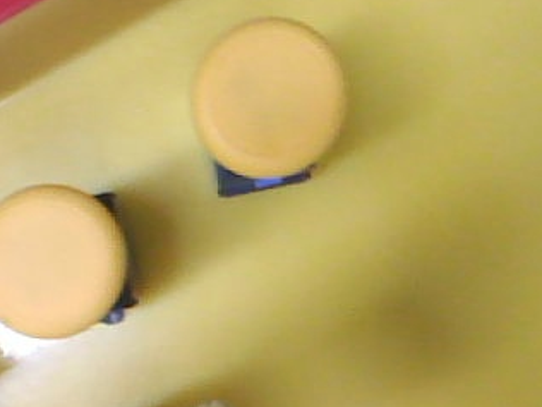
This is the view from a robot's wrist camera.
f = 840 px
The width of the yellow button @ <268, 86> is 0.036 m.
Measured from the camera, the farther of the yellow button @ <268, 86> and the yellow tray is the yellow tray.
